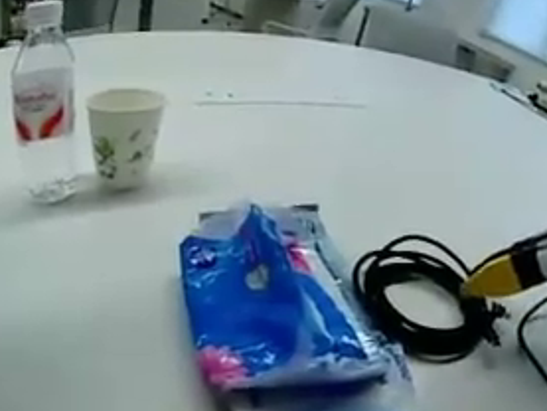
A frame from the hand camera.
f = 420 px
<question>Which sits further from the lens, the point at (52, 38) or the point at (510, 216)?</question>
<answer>the point at (510, 216)</answer>
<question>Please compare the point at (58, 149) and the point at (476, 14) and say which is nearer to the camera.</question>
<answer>the point at (58, 149)</answer>
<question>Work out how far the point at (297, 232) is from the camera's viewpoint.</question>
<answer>32.1 cm</answer>
